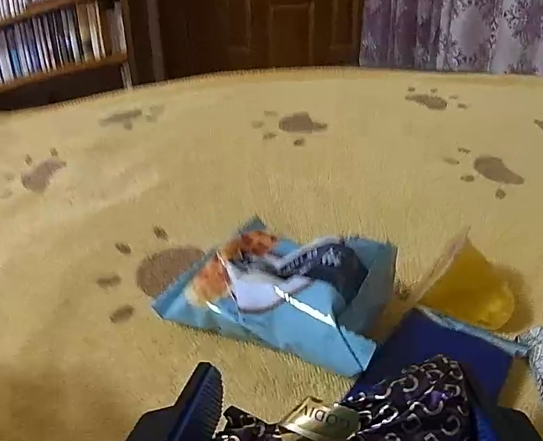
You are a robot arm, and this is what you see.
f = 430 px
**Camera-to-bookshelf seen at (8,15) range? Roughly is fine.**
The bookshelf seen at (8,15) lies at roughly 1295 millimeters from the camera.

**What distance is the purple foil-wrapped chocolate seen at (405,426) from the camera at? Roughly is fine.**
Relative to the camera, the purple foil-wrapped chocolate seen at (405,426) sits at a depth of 82 millimeters.

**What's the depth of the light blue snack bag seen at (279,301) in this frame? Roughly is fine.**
The camera is separated from the light blue snack bag seen at (279,301) by 155 millimeters.

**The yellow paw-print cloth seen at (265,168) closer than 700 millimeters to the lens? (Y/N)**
Y

